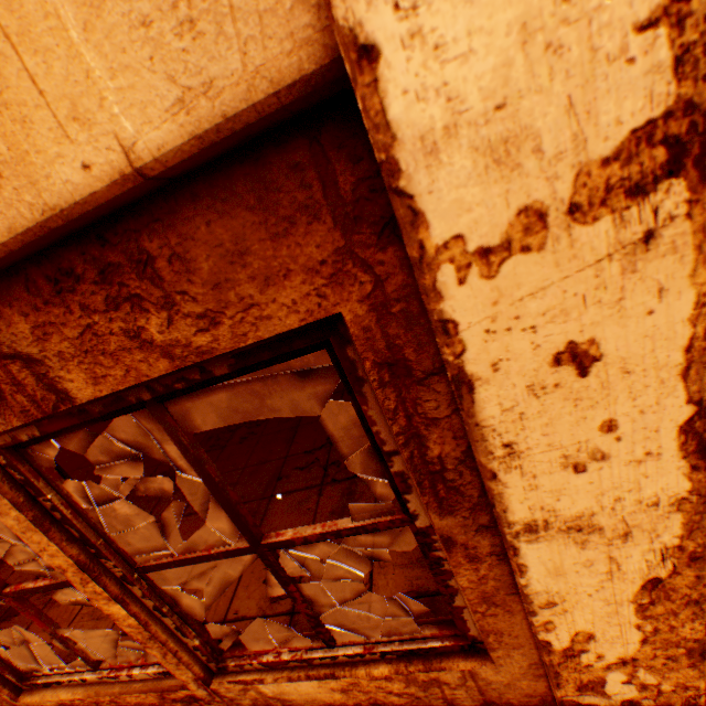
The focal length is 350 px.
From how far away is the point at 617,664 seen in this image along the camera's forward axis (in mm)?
959

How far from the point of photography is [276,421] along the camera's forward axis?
480cm

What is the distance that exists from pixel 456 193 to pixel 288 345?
564mm

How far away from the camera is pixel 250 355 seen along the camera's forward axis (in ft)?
3.09

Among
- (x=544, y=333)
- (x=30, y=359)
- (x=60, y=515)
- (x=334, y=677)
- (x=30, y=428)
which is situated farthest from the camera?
(x=334, y=677)

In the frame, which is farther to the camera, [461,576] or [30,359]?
[461,576]

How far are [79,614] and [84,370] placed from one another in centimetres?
353

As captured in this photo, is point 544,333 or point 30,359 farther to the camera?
point 30,359

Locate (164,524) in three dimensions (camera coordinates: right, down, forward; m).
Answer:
(-2.01, 1.83, 3.76)

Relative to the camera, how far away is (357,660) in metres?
1.58

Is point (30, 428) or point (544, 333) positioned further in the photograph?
point (30, 428)

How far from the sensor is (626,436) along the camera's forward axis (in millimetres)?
641

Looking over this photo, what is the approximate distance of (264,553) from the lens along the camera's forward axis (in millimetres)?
1354

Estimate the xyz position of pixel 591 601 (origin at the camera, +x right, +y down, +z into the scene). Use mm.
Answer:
(578, 602, 854)

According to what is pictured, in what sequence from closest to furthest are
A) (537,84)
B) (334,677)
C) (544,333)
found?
1. (537,84)
2. (544,333)
3. (334,677)

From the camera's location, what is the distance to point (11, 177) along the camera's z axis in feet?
2.03

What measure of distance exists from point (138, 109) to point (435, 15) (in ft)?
1.49

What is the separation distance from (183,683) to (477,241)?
2.46m

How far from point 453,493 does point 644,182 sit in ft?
2.75

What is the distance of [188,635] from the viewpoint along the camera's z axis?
5.40 feet

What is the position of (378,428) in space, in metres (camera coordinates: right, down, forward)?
(0.07, 0.22, 1.01)

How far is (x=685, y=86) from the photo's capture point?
42 cm

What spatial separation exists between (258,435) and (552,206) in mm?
4638
